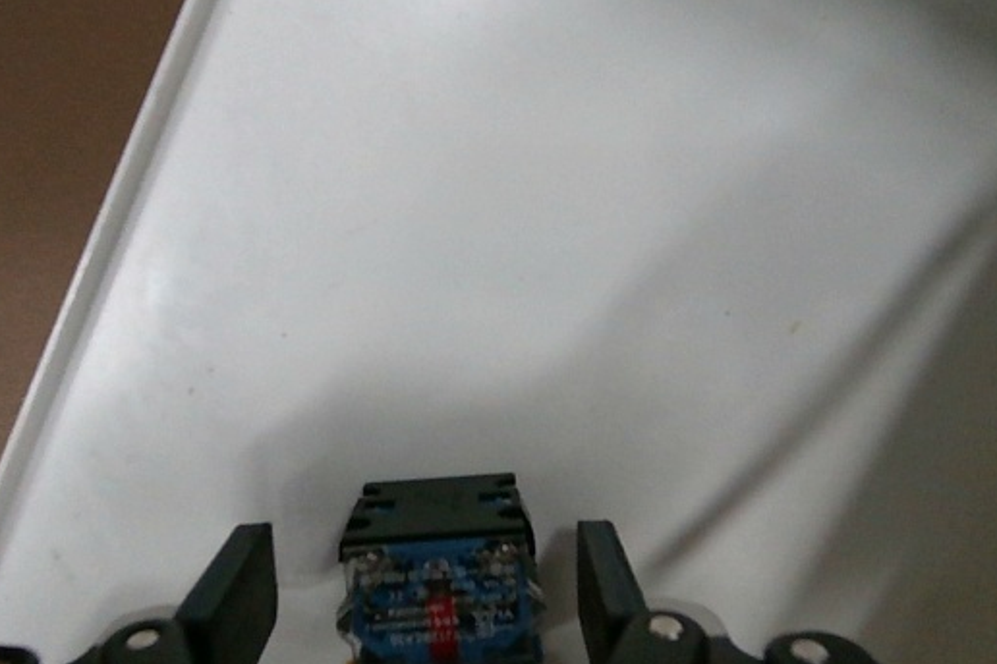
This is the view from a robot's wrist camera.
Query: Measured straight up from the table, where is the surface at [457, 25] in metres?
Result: 0.000 metres.
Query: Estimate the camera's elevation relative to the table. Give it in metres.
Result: 0.159 metres.
